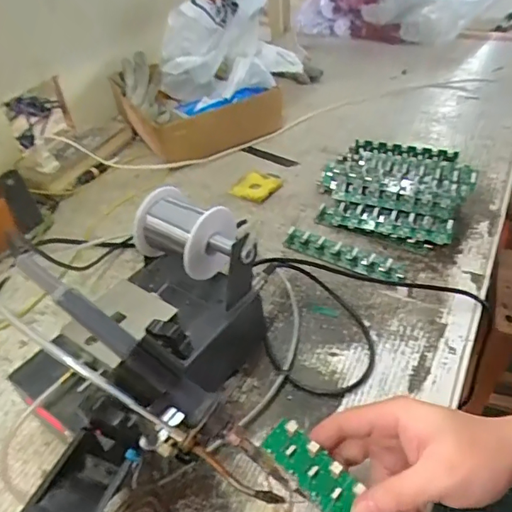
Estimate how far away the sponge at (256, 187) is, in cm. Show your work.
Opposite edges: (230, 193), (282, 181)
Real size ≈ 7.3 cm
Size in the image = √((282 - 230)² + (193 - 181)²) = 53 px
Focal length ≈ 480 px
Depth = focal length × real size / size in the image = 480 × 7.3 / 53 = 66.1 cm
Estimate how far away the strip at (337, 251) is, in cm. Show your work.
Opposite edges: (286, 236), (406, 275)
Real size ≈ 14.2 cm
Size in the image = √((406 - 286)² + (275 - 236)²) = 126 px
Depth = focal length × real size / size in the image = 480 × 14.2 / 126 = 54.1 cm
